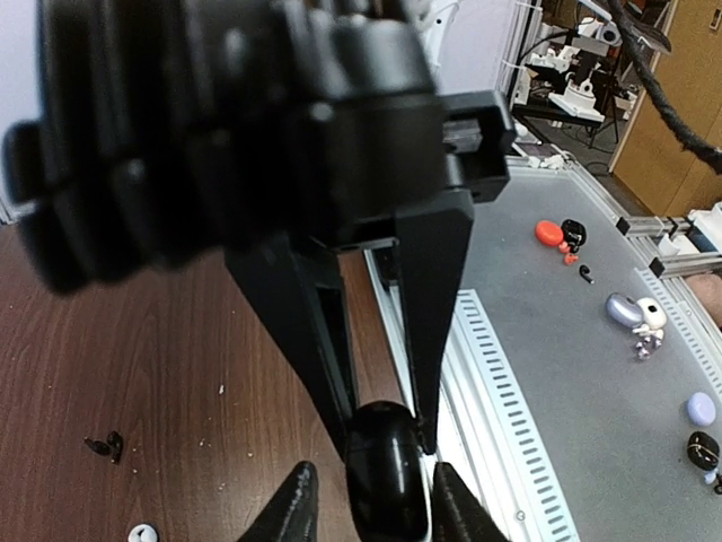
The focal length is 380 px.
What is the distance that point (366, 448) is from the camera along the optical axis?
0.091 meters

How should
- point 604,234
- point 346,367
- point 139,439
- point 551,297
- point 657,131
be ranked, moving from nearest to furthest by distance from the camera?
1. point 346,367
2. point 139,439
3. point 551,297
4. point 604,234
5. point 657,131

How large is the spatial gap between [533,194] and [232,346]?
57.8cm

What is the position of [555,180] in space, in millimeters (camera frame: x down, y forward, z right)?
(-216, 717, 388)

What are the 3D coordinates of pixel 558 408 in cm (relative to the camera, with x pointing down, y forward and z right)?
(13.9, 37.0, 20.8)

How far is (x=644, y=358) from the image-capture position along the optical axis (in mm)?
421

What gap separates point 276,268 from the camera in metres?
0.094

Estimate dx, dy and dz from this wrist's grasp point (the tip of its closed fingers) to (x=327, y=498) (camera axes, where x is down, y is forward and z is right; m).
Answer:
(0.136, 0.203, -0.039)

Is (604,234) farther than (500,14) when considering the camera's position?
Yes

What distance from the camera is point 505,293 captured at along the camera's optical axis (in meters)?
0.482

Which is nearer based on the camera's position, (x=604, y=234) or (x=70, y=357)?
(x=70, y=357)

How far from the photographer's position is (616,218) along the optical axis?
0.649 m

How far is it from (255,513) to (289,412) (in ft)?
0.343

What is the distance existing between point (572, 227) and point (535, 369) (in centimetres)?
28.8

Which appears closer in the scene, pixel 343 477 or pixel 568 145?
pixel 343 477

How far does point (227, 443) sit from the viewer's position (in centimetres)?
32.0

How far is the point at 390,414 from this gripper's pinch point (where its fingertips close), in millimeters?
19

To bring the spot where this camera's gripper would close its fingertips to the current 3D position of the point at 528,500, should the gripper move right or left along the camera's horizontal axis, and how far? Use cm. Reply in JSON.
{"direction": "right", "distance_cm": 14.8}

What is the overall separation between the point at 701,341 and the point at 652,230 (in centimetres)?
26.7

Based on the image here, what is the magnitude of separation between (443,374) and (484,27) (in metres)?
0.548

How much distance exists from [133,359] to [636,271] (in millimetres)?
754

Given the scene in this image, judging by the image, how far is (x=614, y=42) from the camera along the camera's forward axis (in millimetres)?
543

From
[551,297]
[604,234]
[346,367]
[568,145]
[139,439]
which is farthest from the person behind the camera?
[568,145]

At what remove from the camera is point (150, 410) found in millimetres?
329

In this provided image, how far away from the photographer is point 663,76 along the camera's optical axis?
6.109ft

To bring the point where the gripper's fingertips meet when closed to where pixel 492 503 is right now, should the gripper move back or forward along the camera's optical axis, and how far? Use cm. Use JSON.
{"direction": "forward", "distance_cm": 20.6}

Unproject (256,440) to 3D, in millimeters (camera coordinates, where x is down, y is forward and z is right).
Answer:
(148, 325, -108)
